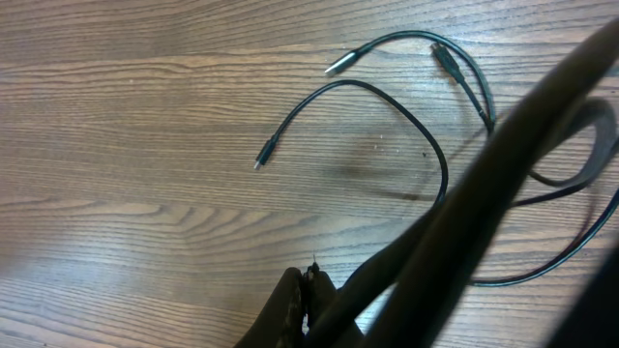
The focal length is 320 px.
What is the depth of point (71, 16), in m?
0.344
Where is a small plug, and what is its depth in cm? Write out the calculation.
Position in the image: (441, 53)
Endpoints: (434, 43), (462, 82)
Apparent span = sqrt((462 - 434)^2 + (82 - 43)^2) = 48 px
Physical span ≈ 4.0 cm
Depth = focal length * physical span / apparent span = 320 * 4.0 / 48 = 26.7 cm
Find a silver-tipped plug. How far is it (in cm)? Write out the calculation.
Position in the image: (349, 58)
Endpoints: (326, 75), (357, 53)
Apparent span = sqrt((357 - 326)^2 + (75 - 53)^2) = 38 px
Physical span ≈ 3.3 cm
Depth = focal length * physical span / apparent span = 320 * 3.3 / 38 = 27.8 cm
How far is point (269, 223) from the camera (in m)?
0.331
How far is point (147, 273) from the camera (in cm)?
38.1
